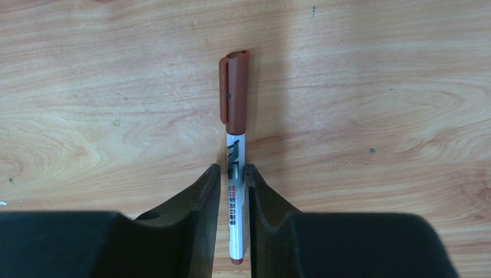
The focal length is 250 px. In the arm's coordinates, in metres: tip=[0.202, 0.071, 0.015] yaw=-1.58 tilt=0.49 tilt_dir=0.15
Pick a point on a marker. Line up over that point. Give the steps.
Marker: at (234, 156)
Where the gripper would land: (233, 170)
Offset right in the picture ≈ 0.002 m
Offset up in the picture ≈ 0.013 m
Picture right, in the arm's axes = (cos(yaw), sin(yaw)) = (cos(-1.58), sin(-1.58)) = (-0.009, -1.000)
Picture up, in the arm's axes = (-sin(yaw), cos(yaw)) = (1.000, -0.009)
Move = offset right · picture right + offset up · picture up = 0.002 · (-0.009, -1.000) + 0.013 · (1.000, -0.009) = (0.013, -0.002) m
Goal = tip + move = (0.202, 0.071) + (0.013, -0.002) = (0.215, 0.069) m
Distance to move = √(0.013² + (-0.002)²) = 0.013 m
Lined up to begin with (within 0.02 m)? 0.013 < 0.02, so yes
